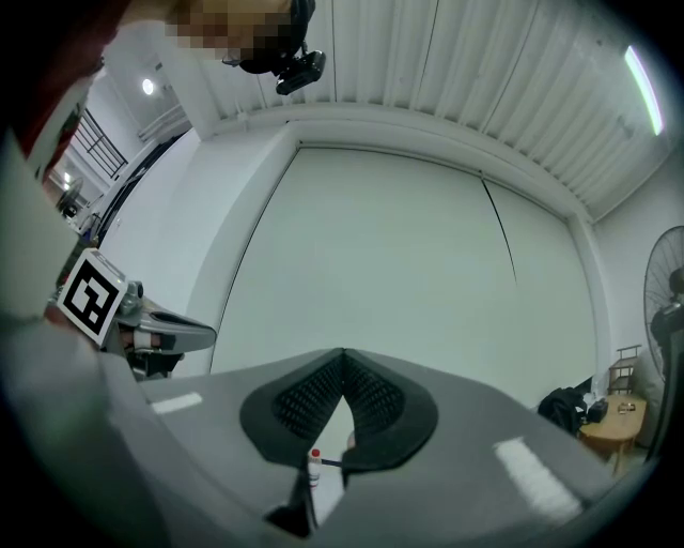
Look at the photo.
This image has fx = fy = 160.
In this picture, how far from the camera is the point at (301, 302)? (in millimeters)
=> About 728 mm from the camera.
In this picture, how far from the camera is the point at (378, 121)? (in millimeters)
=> About 1015 mm from the camera.
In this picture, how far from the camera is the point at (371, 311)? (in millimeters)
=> About 709 mm from the camera.
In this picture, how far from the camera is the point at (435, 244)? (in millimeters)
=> About 832 mm from the camera.
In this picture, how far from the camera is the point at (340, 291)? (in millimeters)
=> About 744 mm from the camera.
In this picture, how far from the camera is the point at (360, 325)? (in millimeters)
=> About 687 mm from the camera.
